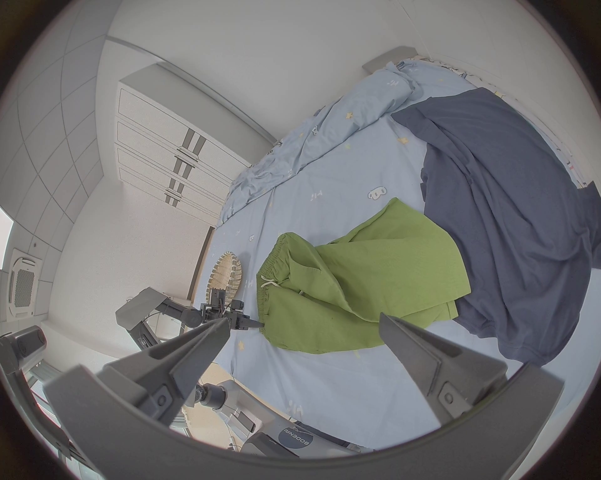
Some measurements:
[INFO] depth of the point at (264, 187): 89.4cm.
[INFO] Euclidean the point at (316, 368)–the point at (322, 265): 23.5cm.
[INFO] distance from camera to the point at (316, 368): 30.2cm.
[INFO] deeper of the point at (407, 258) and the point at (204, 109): The point at (204, 109).
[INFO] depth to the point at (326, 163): 59.8cm.
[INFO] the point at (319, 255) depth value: 35.7cm.
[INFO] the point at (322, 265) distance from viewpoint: 33.5cm.
